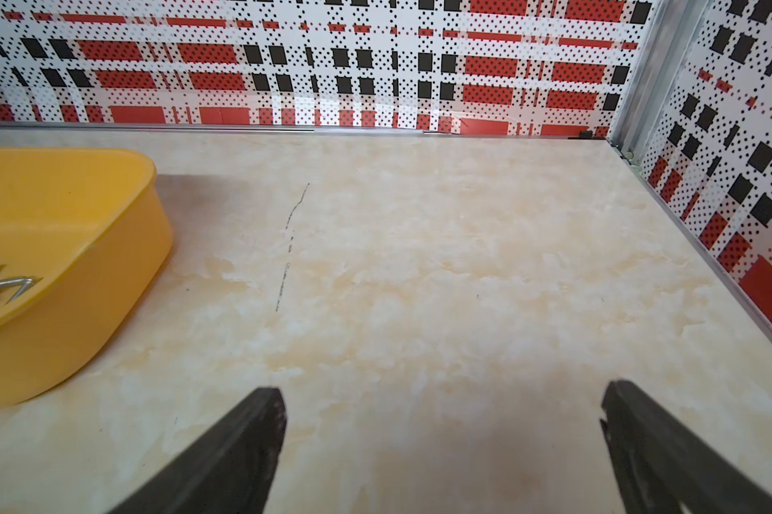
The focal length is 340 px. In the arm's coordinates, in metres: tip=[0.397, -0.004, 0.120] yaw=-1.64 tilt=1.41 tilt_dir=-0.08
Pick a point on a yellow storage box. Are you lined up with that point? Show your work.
Yellow storage box: pixel (78, 339)
Where the gripper would land if lowered vertically: below the picture
Offset right in the picture ≈ -0.197 m
Offset up in the picture ≈ 0.069 m
Picture right, in the arm's axes = (cos(yaw), sin(yaw)) = (cos(-1.64), sin(-1.64)) = (-0.069, -0.998)
Picture up, in the arm's axes = (-sin(yaw), cos(yaw)) = (0.998, -0.069)
Move = offset right × picture right + offset up × picture up = -0.197 × (-0.069, -0.998) + 0.069 × (0.998, -0.069) = (0.082, 0.192) m
New position = tip + move = (0.397, -0.004) + (0.082, 0.192) = (0.479, 0.188) m
Distance to move = √(0.082² + 0.192²) = 0.209 m
Lined up (within 0.02 m)? 0.209 ≥ 0.02, so no
